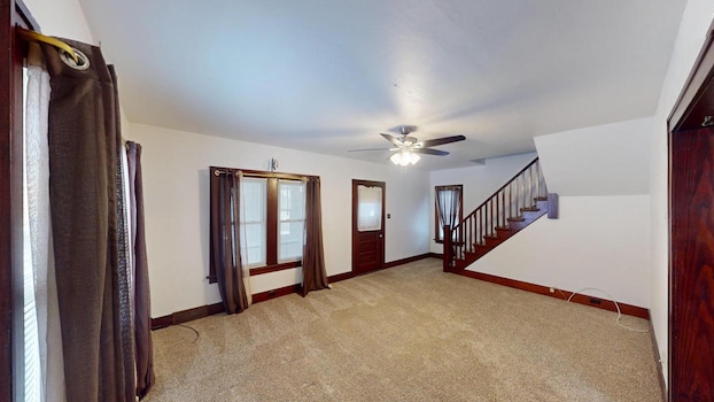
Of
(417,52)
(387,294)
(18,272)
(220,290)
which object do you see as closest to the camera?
(18,272)

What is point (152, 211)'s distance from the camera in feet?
10.2

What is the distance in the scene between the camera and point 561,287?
155 inches

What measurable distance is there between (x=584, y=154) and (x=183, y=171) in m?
4.85

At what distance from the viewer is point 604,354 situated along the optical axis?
8.23ft

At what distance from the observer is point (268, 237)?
396cm

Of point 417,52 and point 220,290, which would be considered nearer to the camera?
point 417,52

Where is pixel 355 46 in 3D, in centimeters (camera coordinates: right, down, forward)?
(-1, -87, 154)

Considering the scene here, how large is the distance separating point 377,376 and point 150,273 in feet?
8.97

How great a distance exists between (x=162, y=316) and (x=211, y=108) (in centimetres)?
245

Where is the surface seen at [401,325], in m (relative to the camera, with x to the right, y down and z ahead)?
(0.51, 1.44, 3.11)

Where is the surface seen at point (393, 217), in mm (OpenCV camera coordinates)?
(790, 370, 5925)

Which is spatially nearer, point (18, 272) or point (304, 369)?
point (18, 272)

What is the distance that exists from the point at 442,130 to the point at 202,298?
358 cm

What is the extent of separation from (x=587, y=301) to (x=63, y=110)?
17.0 feet

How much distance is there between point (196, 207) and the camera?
11.1 feet

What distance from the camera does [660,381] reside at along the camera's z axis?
2.08 metres

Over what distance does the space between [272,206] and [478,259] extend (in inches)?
145

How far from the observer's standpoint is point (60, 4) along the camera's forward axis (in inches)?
41.2

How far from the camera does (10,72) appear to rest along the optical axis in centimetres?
59

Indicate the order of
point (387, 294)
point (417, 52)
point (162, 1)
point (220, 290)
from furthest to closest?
point (387, 294) → point (220, 290) → point (417, 52) → point (162, 1)

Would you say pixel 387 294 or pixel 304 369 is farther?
pixel 387 294

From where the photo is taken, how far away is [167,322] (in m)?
3.16
